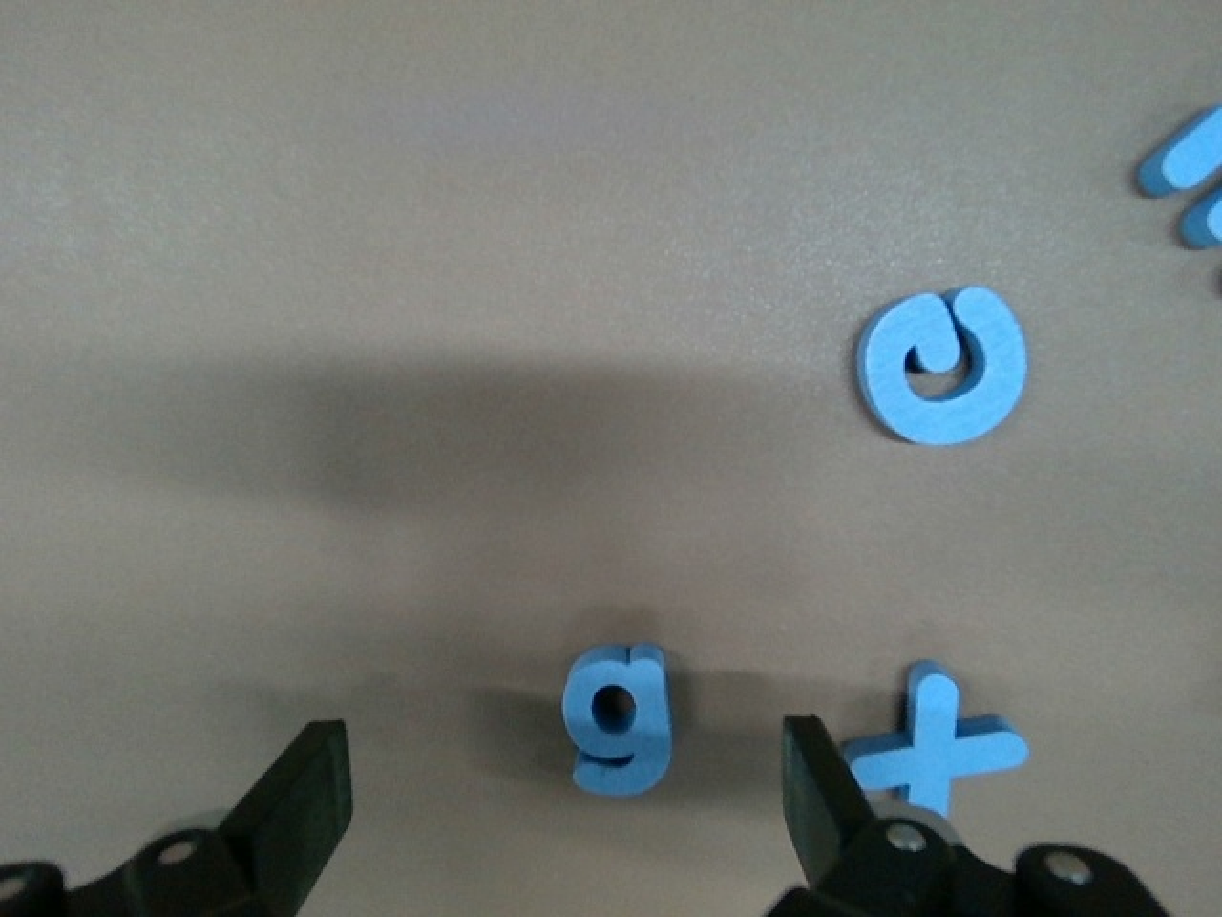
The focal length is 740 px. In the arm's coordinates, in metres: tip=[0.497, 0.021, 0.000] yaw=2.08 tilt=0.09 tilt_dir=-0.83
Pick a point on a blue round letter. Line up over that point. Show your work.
Blue round letter: at (940, 363)
Going straight down, the gripper lands at: (566, 730)
Error right in the picture ≈ 0.077 m
Error up in the picture ≈ 0.080 m
Picture right, in the arm's axes = (cos(yaw), sin(yaw)) = (cos(2.08), sin(2.08)) = (-0.487, 0.873)
Picture up, in the arm's axes = (-sin(yaw), cos(yaw)) = (-0.873, -0.487)
Move = error right * picture right + error up * picture up = 0.077 * (-0.487, 0.873) + 0.080 * (-0.873, -0.487) = (-0.107, 0.028) m
Goal = tip + move = (0.497, 0.021) + (-0.107, 0.028) = (0.390, 0.049) m
Length of the move = sqrt((-0.107)^2 + 0.028^2) = 0.111 m
Lined up to begin with (within 0.02 m)? 0.111 >= 0.02, so no
